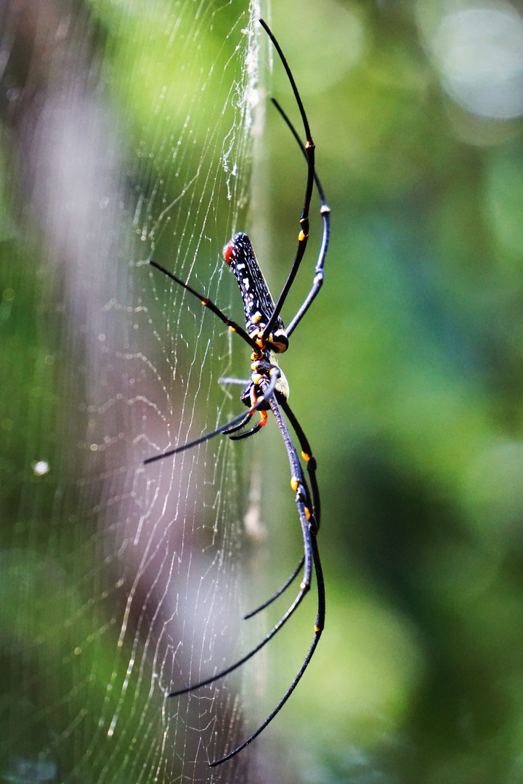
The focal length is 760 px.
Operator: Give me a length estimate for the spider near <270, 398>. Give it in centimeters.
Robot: 15.8
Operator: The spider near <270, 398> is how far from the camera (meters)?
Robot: 0.166
